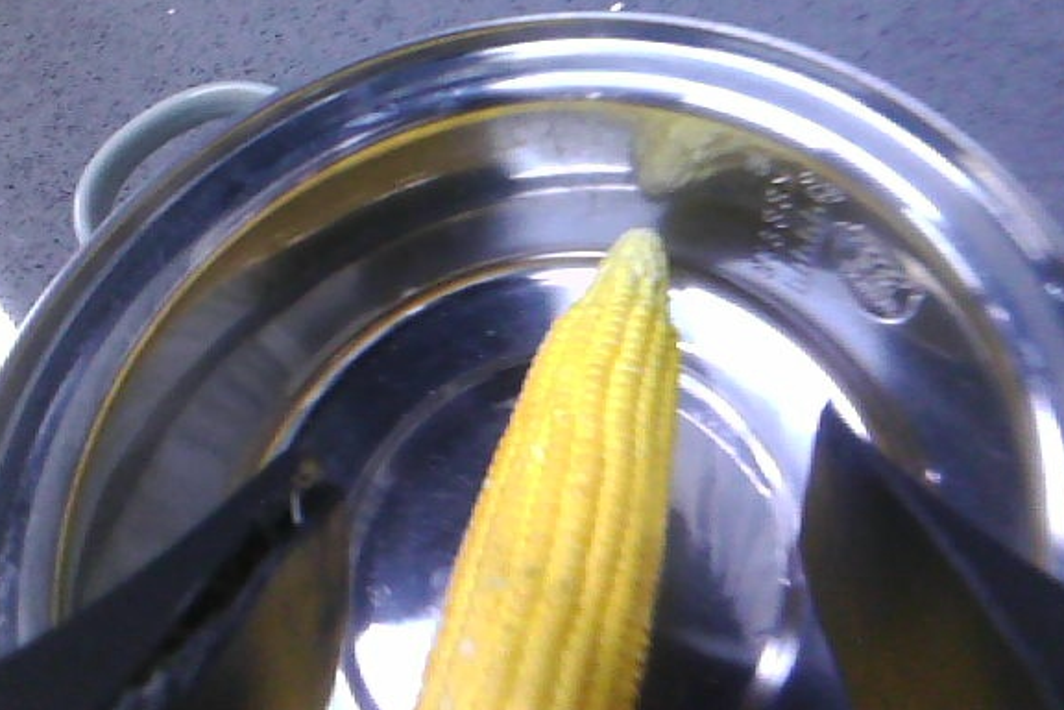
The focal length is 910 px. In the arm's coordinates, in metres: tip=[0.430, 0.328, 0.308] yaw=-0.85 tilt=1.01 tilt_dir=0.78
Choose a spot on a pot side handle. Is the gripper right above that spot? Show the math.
Pot side handle: at (148, 145)
Going straight down, the gripper lands at: (621, 683)
Offset right in the picture ≈ -0.124 m
Offset up in the picture ≈ 0.139 m
Picture right, in the arm's axes = (cos(yaw), sin(yaw)) = (cos(-0.85), sin(-0.85)) = (0.660, -0.751)
Picture up, in the arm's axes = (-sin(yaw), cos(yaw)) = (0.751, 0.660)
Move = offset right × picture right + offset up × picture up = -0.124 × (0.660, -0.751) + 0.139 × (0.751, 0.660) = (0.023, 0.185) m
Goal = tip + move = (0.430, 0.328) + (0.023, 0.185) = (0.453, 0.513) m
Distance to move = √(0.023² + 0.185²) = 0.186 m
Lined up (within 0.02 m)? 0.186 ≥ 0.02, so no
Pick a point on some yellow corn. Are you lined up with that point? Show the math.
Yellow corn: at (586, 483)
Going straight down, the gripper lands at: (621, 683)
Offset right in the picture ≈ -0.005 m
Offset up in the picture ≈ 0.040 m
Picture right, in the arm's axes = (cos(yaw), sin(yaw)) = (cos(-0.85), sin(-0.85)) = (0.660, -0.751)
Picture up, in the arm's axes = (-sin(yaw), cos(yaw)) = (0.751, 0.660)
Move = offset right × picture right + offset up × picture up = -0.005 × (0.660, -0.751) + 0.040 × (0.751, 0.660) = (0.027, 0.030) m
Goal = tip + move = (0.430, 0.328) + (0.027, 0.030) = (0.457, 0.358) m
Distance to move = √(0.027² + 0.030²) = 0.040 m
Lined up (within 0.02 m)? 0.040 ≥ 0.02, so no
